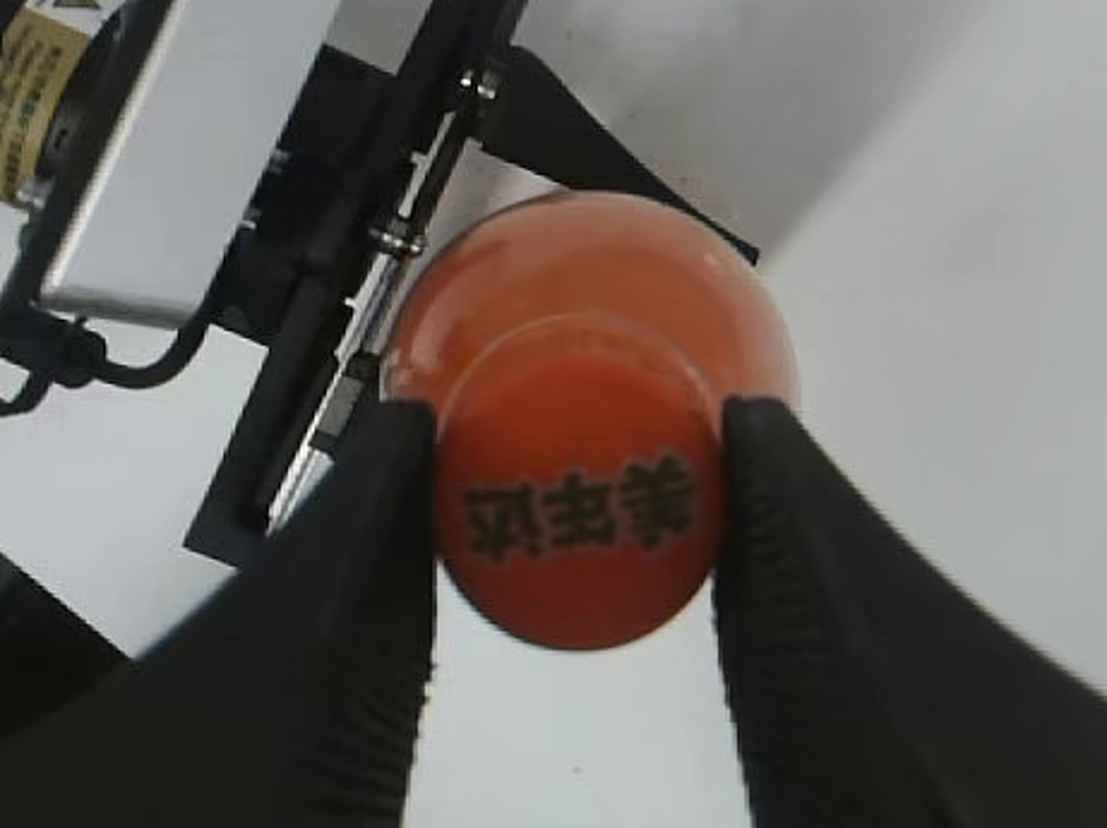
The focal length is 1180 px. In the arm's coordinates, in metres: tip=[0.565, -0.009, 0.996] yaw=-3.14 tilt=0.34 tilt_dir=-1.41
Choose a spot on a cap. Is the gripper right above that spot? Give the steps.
Cap: pixel (577, 519)
Going straight down, the gripper lands at: (582, 492)
Offset right in the picture: about 0.000 m
Offset up in the picture: about 0.000 m
Picture right, in the arm's axes = (cos(yaw), sin(yaw)) = (cos(-3.14), sin(-3.14)) = (-1.000, -0.002)
Picture up, in the arm's axes = (-sin(yaw), cos(yaw)) = (0.002, -1.000)
Move = offset right * picture right + offset up * picture up = 0.000 * (-1.000, -0.002) + 0.000 * (0.002, -1.000) = (0.000, 0.000) m
Target = tip + move = (0.565, -0.009) + (0.000, 0.000) = (0.565, -0.009) m
Distance to move = sqrt(0.000^2 + 0.000^2) = 0.000 m
Lined up (within 0.02 m)? 0.000 < 0.02, so yes
